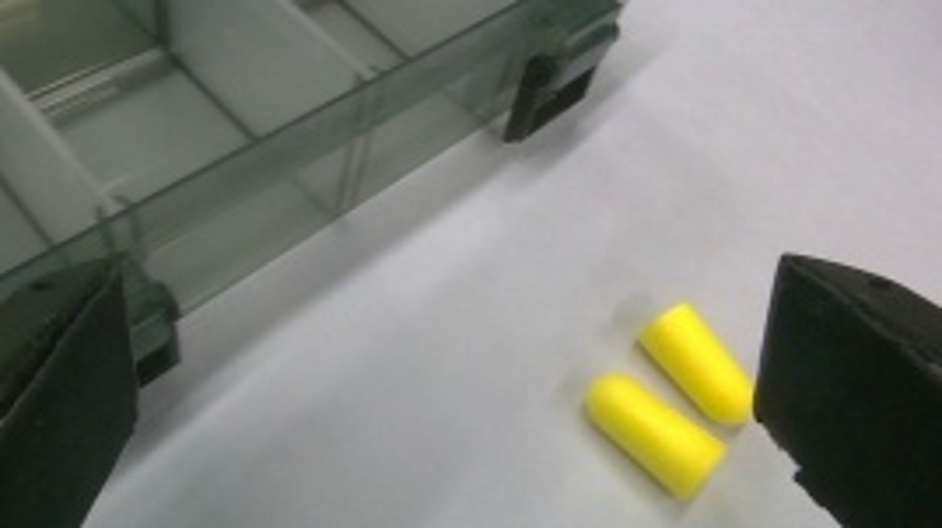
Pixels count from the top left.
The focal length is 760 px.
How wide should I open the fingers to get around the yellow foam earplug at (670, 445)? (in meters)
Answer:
0.011m
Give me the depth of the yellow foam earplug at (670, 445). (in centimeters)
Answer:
13.4cm
